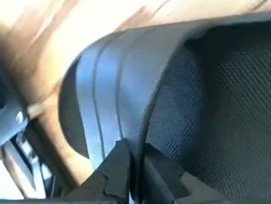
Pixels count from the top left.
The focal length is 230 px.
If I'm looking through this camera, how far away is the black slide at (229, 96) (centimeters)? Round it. 13 centimeters
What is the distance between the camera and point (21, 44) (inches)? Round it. 9 inches
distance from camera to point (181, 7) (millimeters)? 140 millimeters
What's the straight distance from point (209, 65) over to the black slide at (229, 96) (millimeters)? 20 millimeters
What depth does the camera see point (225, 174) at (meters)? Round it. 0.14 meters
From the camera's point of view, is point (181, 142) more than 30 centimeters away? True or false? False
